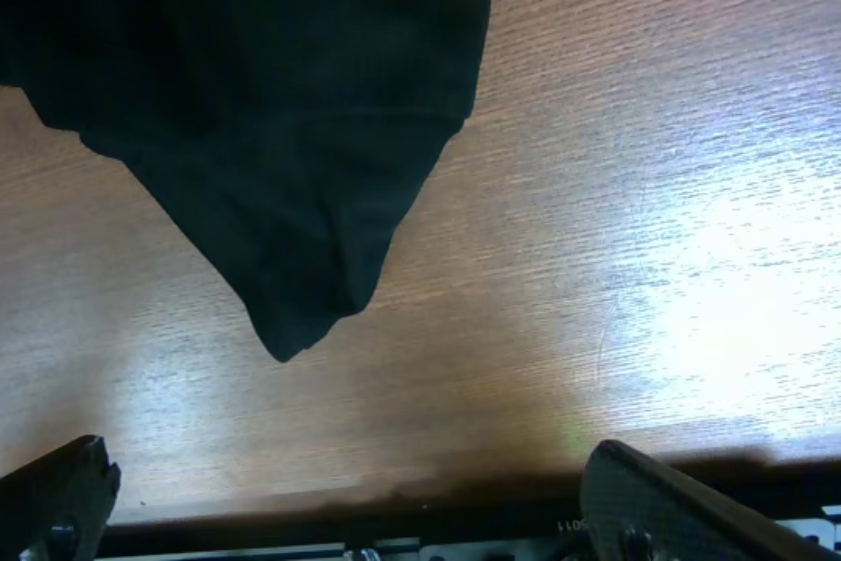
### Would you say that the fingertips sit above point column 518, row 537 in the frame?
Yes.

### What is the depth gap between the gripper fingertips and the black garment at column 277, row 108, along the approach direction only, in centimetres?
That'd be 13.8 centimetres.

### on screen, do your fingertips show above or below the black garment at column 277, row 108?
In the camera image, the fingertips are below the black garment at column 277, row 108.

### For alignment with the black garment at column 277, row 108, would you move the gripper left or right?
Left, no doubt.

